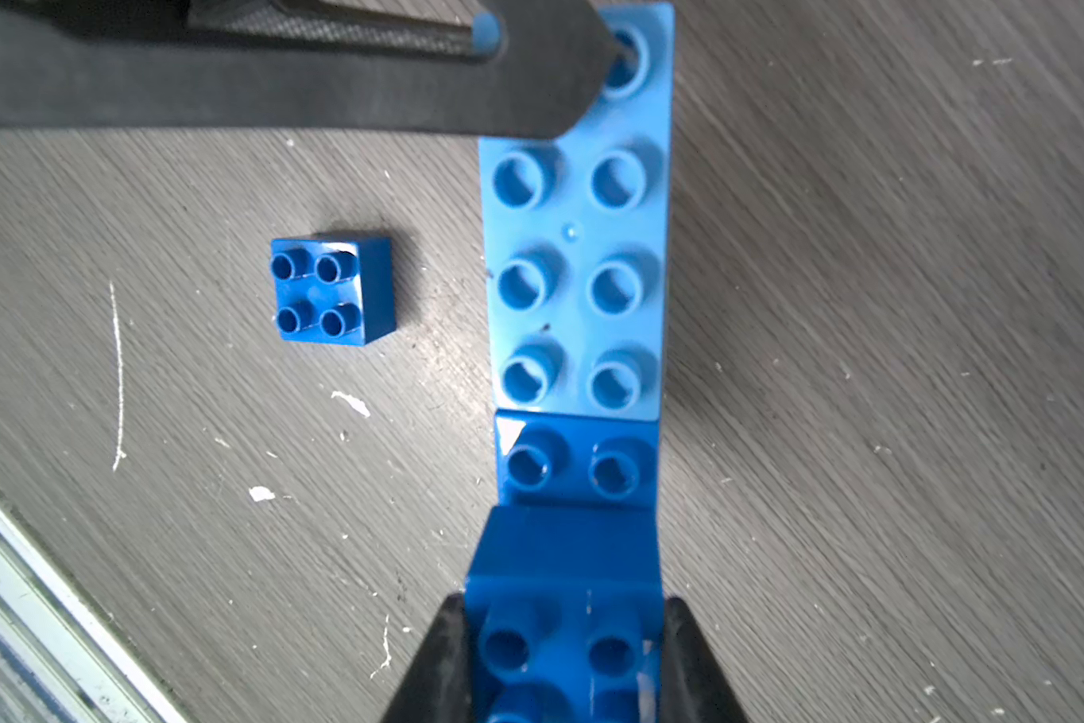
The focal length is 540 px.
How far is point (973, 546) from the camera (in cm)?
16.5
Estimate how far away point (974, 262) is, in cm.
14.9
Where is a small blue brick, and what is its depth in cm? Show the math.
Location: (333, 280)
Edge pixels: (276, 291), (392, 291)
Span in pixels = 392 − 276 = 116 px
True span ≈ 3.6 cm
Depth = focal length × true span ÷ span in pixels = 540 × 3.6 ÷ 116 = 16.8 cm
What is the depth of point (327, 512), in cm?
21.0
